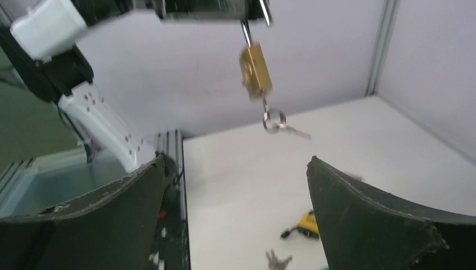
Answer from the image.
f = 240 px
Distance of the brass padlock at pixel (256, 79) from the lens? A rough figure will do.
~0.13 m.

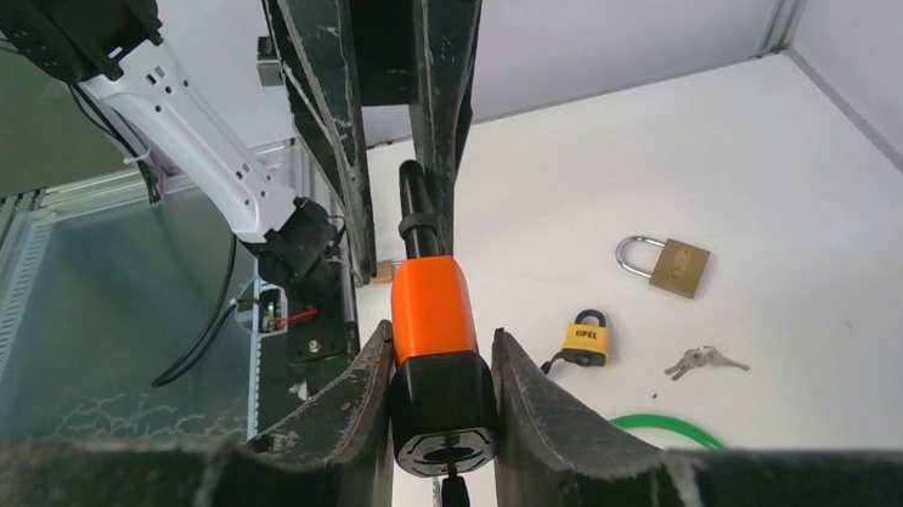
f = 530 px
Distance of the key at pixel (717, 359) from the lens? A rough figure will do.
~0.55 m.

